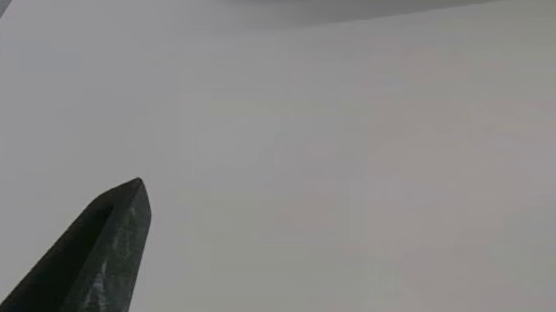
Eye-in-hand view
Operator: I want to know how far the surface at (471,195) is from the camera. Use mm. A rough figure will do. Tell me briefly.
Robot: The surface at (471,195) sits 290 mm from the camera.
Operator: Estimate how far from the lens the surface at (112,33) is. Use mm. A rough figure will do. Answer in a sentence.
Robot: The estimated depth of the surface at (112,33) from the camera is 486 mm.
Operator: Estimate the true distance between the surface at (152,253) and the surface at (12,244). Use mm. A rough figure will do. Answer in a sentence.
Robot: The straight-line distance between the surface at (152,253) and the surface at (12,244) is 73 mm.
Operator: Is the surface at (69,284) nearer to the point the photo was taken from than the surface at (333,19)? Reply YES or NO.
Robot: YES
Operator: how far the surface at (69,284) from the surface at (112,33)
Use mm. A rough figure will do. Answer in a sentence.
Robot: The Euclidean distance from the surface at (69,284) to the surface at (112,33) measures 416 mm.
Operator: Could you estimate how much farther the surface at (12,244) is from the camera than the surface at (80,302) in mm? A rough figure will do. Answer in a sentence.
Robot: The offset in depth of the surface at (12,244) relative to the surface at (80,302) is 228 mm.
